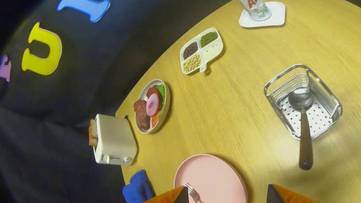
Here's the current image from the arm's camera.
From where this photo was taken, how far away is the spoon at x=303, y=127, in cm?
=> Approx. 15.1 cm
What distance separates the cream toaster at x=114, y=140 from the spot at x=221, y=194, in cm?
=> Approx. 41.0 cm
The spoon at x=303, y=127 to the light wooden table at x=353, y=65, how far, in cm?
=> Approx. 21.6 cm
